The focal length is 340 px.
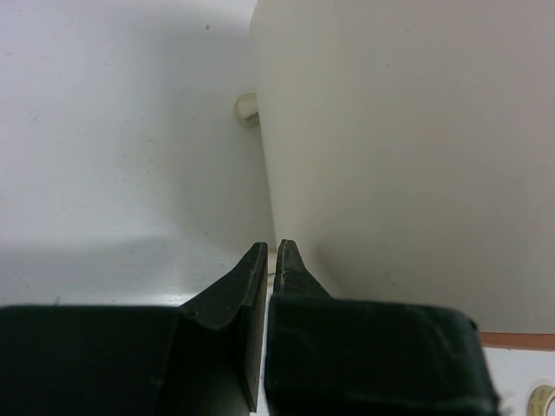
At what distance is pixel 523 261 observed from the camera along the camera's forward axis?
0.091 metres

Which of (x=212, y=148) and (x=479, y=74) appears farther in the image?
(x=212, y=148)

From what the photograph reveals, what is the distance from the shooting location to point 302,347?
34 millimetres

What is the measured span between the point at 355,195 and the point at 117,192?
166 mm

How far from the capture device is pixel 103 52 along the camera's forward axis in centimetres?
23.1

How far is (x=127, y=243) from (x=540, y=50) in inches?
8.89

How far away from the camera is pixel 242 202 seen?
269mm

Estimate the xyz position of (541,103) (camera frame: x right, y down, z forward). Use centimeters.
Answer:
(6.8, -2.8, 8.7)

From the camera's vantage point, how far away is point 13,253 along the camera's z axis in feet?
0.634

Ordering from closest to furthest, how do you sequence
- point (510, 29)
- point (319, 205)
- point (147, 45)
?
point (510, 29) < point (319, 205) < point (147, 45)

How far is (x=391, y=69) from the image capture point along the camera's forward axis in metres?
0.117

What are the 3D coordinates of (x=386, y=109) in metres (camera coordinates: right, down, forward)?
(0.038, -0.036, 0.119)

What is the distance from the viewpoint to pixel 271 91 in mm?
183

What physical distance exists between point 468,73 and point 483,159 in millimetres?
26

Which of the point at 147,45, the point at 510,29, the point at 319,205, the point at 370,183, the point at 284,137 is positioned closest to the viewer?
the point at 510,29

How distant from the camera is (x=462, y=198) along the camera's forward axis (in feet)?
0.332

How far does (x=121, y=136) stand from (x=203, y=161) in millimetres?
58

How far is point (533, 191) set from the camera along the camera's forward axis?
0.292 feet

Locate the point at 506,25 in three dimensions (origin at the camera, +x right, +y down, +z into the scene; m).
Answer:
(0.062, -0.051, 0.092)

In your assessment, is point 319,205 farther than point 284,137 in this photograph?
No

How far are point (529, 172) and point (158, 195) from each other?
0.212 metres

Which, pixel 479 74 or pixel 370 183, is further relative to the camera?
pixel 370 183

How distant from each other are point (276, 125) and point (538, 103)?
11.9cm
